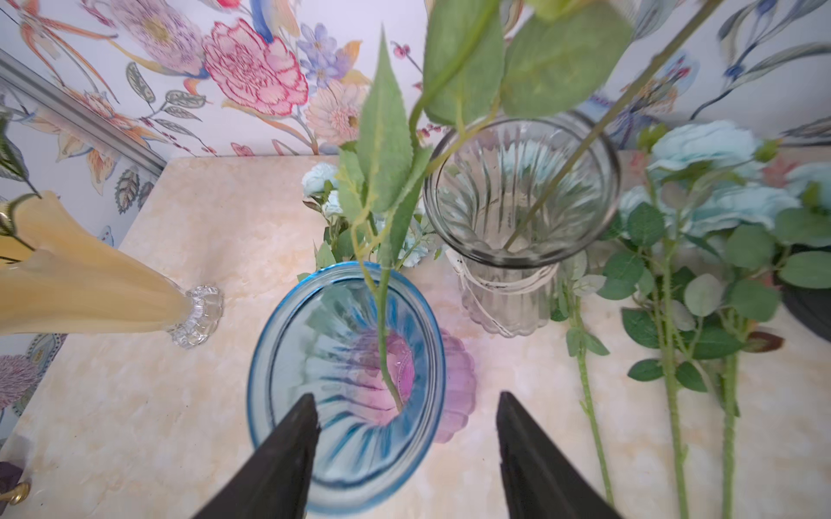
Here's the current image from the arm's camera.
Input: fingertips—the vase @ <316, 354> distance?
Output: 3.2 inches from the fingertips.
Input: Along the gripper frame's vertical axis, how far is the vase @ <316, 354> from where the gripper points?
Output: Shift 1.2 inches down.
